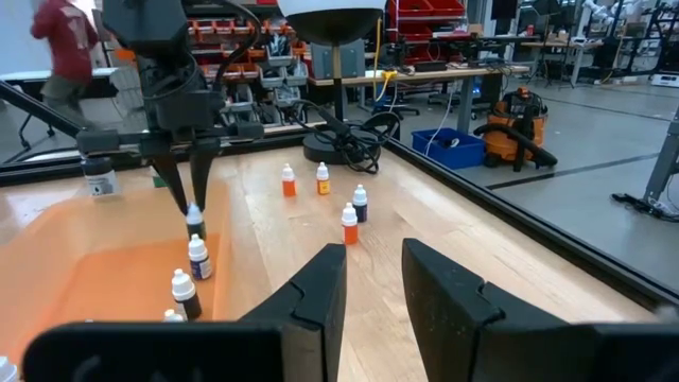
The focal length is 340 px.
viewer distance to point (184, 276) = 0.29 m
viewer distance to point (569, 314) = 0.29 m
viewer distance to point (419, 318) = 0.09 m
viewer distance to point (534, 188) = 2.34 m
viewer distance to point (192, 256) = 0.34 m
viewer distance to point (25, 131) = 3.47 m
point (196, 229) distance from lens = 0.36 m
